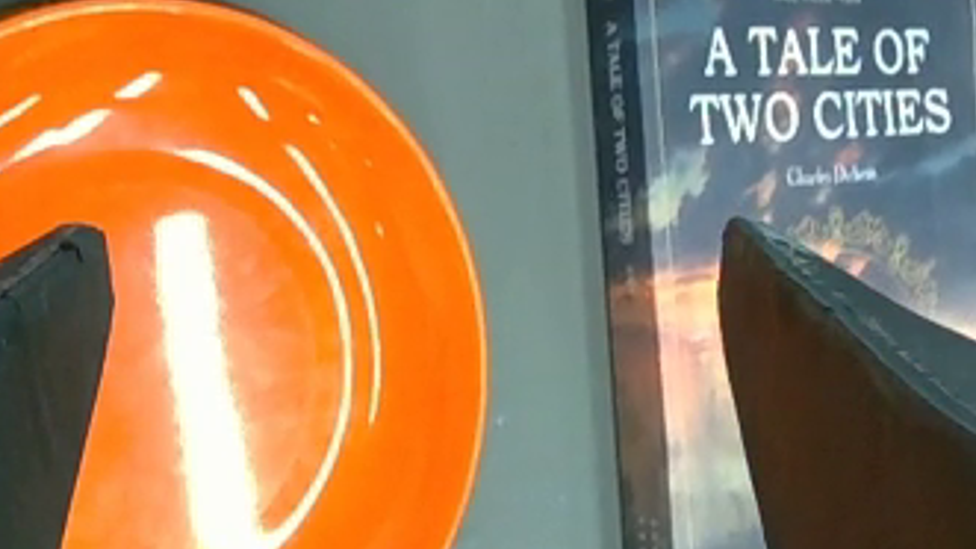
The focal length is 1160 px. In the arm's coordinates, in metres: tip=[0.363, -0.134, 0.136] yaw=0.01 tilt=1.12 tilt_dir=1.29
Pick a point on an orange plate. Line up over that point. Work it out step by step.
Orange plate: at (290, 399)
Where the gripper would land: (140, 272)
Offset right in the picture ≈ 0.036 m
Offset up in the picture ≈ -0.027 m
Picture right, in the arm's axes = (cos(yaw), sin(yaw)) = (cos(0.01), sin(0.01)) = (1.000, 0.010)
Picture up, in the arm's axes = (-sin(yaw), cos(yaw)) = (-0.010, 1.000)
Move = offset right × picture right + offset up × picture up = 0.036 × (1.000, 0.010) + (-0.027) × (-0.010, 1.000) = (0.036, -0.027) m
Goal = tip + move = (0.363, -0.134) + (0.036, -0.027) = (0.399, -0.161) m
Length of the move = √(0.036² + (-0.027)²) = 0.045 m
Lined up to begin with (within 0.02 m)? 0.045 ≥ 0.02, so no
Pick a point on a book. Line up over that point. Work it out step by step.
Book: at (788, 30)
Where the gripper would land: (140, 272)
Offset right in the picture ≈ 0.185 m
Offset up in the picture ≈ 0.072 m
Picture right, in the arm's axes = (cos(yaw), sin(yaw)) = (cos(0.01), sin(0.01)) = (1.000, 0.010)
Picture up, in the arm's axes = (-sin(yaw), cos(yaw)) = (-0.010, 1.000)
Move = offset right × picture right + offset up × picture up = 0.185 × (1.000, 0.010) + 0.072 × (-0.010, 1.000) = (0.184, 0.074) m
Goal = tip + move = (0.363, -0.134) + (0.184, 0.074) = (0.547, -0.060) m
Length of the move = √(0.184² + 0.074²) = 0.198 m
Lined up to begin with (within 0.02 m)? 0.198 ≥ 0.02, so no
